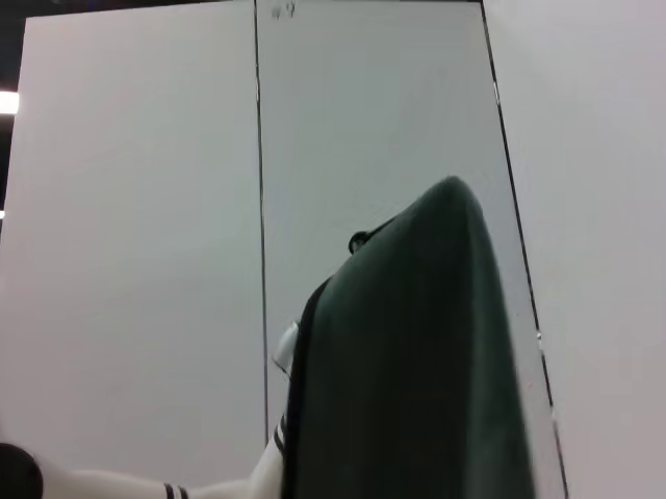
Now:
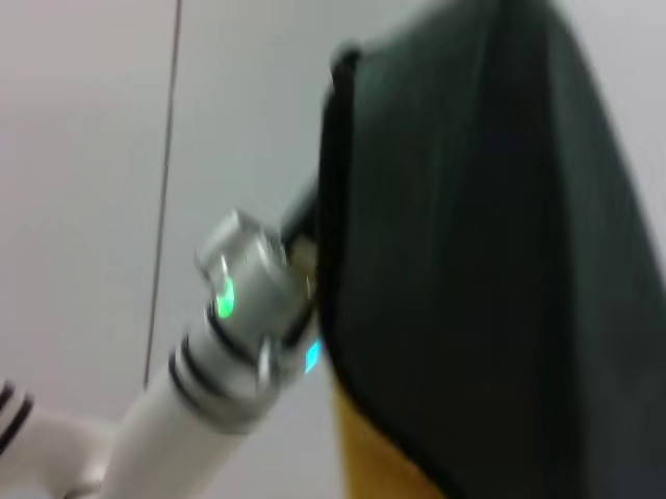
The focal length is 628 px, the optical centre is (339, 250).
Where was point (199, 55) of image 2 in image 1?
[277, 203]
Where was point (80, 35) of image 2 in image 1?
[182, 204]
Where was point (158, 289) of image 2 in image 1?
[269, 408]
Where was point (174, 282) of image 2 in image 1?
[281, 400]
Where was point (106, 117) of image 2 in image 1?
[210, 267]
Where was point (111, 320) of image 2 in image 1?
[234, 441]
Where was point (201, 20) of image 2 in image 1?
[275, 174]
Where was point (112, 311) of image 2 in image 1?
[234, 433]
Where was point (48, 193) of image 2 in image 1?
[171, 339]
